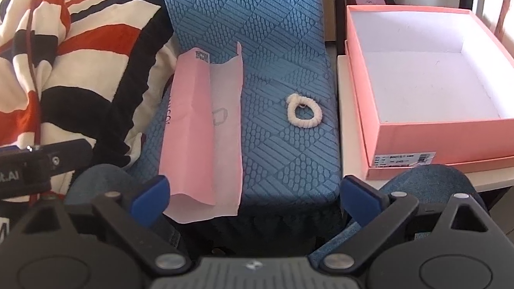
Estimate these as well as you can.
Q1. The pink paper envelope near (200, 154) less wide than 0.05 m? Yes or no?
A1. No

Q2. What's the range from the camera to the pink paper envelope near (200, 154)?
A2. 41.1 cm

